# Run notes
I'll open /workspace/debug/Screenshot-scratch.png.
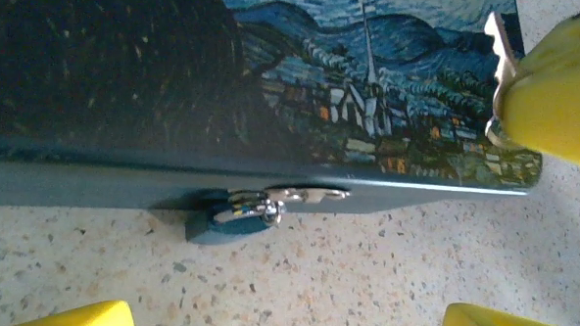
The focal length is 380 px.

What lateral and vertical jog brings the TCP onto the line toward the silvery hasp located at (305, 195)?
right 0.2 inches, then up 1.2 inches
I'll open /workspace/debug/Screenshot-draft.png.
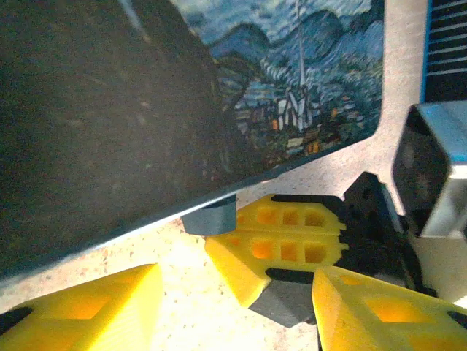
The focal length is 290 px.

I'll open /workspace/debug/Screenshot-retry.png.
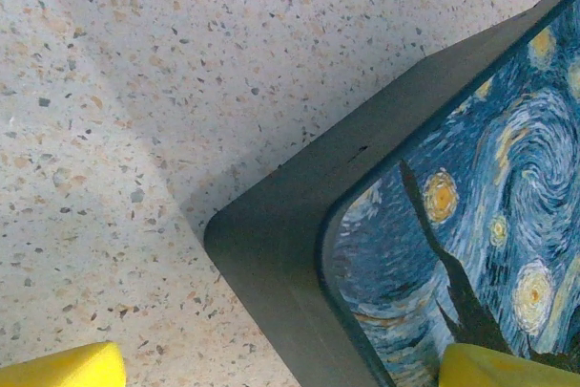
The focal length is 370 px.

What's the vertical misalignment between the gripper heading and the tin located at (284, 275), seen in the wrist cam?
up 0.9 inches
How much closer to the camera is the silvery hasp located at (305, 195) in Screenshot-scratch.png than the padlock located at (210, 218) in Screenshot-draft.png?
1.5 inches
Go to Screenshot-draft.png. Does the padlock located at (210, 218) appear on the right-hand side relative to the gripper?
nope
